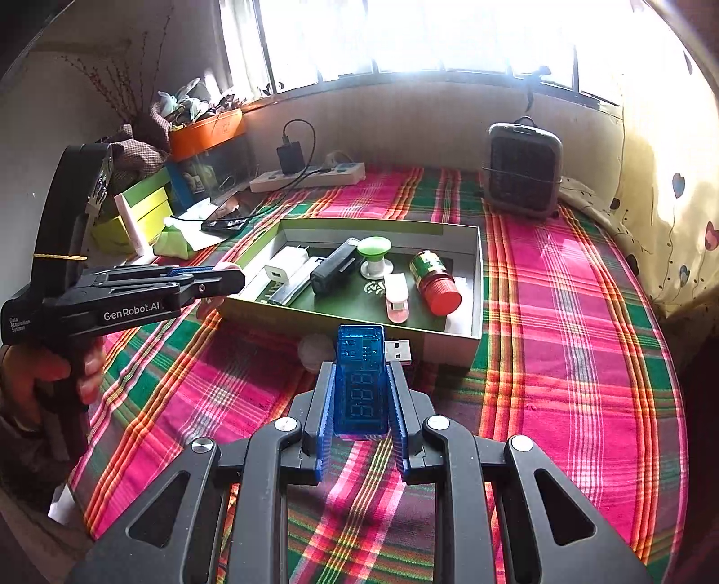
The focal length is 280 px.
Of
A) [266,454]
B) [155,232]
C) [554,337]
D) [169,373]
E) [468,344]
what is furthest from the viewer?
[155,232]

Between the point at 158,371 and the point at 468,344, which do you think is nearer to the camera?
the point at 468,344

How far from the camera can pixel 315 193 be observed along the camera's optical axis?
0.49 m

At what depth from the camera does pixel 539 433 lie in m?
0.14

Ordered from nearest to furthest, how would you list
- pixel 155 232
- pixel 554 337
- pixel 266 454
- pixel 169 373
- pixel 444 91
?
pixel 266 454, pixel 554 337, pixel 169 373, pixel 444 91, pixel 155 232

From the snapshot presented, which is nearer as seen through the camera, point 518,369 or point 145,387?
point 518,369

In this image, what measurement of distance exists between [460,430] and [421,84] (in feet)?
1.95

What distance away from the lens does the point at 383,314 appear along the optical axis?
0.783 ft

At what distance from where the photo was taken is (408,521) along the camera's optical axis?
0.12m

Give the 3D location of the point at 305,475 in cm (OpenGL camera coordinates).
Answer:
(-1.4, -4.8, -6.5)

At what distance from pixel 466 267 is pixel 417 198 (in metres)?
0.20

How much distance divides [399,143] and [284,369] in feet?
1.73

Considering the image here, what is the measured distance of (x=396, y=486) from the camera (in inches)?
5.37

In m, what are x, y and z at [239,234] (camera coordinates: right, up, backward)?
(-0.189, 0.107, -0.406)

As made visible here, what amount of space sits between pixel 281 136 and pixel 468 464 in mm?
757

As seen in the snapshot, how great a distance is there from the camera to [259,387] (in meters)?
0.20

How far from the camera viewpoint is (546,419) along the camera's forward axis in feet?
0.47

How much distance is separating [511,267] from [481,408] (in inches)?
6.61

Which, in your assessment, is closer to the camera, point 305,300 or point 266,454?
point 266,454

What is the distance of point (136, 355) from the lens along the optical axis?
24.2cm

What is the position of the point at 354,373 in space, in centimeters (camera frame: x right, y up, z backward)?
(-0.1, -3.2, -11.9)

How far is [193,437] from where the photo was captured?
0.17 meters

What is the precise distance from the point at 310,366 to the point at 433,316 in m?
0.11
